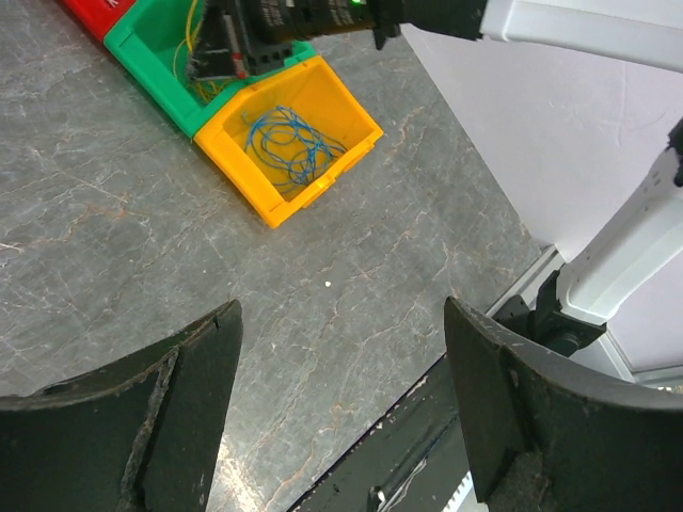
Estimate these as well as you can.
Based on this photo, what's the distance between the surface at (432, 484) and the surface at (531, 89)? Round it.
about 64 cm
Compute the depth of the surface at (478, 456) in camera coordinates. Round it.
about 11 cm
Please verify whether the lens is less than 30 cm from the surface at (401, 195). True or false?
false
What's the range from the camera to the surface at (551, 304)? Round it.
about 49 cm
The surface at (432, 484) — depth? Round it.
about 44 cm
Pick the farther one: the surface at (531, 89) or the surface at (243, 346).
the surface at (531, 89)
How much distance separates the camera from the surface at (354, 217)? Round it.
about 53 cm
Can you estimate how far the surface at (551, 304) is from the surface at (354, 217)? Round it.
about 26 cm
